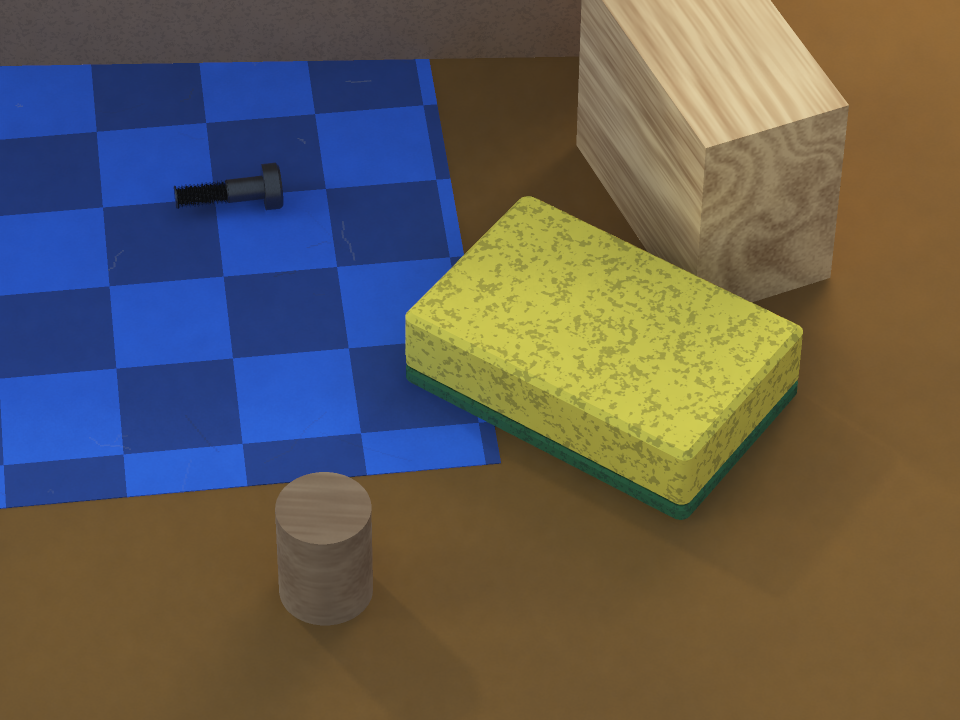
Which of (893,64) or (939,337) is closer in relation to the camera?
(939,337)

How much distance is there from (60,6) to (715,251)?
0.244 meters

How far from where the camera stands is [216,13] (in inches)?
48.80

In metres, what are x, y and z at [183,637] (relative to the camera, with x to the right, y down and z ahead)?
(-0.087, 0.081, 1.082)

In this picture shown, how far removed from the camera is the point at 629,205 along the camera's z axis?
119.7 centimetres

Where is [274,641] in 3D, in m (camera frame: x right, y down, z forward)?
(-0.060, 0.082, 1.081)

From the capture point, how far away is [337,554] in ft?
3.488

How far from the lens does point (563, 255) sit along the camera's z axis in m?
1.150

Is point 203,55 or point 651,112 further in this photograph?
point 203,55

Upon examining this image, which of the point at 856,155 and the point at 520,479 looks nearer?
the point at 520,479

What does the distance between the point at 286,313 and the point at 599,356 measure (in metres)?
0.112

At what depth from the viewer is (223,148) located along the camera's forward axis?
1.226 meters

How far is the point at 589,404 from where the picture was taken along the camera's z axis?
1.106 meters

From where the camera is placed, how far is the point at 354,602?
108.2 cm

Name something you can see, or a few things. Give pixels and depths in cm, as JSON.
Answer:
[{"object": "block", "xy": [714, 138], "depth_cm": 112.2}, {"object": "sponge", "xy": [603, 355], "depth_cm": 112.0}]

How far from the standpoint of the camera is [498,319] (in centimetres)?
113.0

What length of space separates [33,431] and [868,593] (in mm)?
261

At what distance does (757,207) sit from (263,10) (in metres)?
0.196
